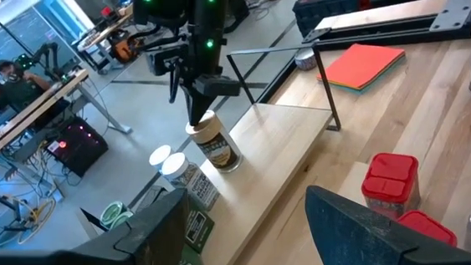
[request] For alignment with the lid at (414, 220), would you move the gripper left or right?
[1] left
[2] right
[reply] 2
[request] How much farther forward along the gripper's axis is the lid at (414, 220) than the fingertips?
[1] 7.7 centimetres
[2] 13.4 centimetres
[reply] 2
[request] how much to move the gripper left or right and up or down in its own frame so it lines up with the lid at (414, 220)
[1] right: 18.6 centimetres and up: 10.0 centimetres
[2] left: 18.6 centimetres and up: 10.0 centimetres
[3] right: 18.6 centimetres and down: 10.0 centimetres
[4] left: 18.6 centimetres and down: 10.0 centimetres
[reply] 3
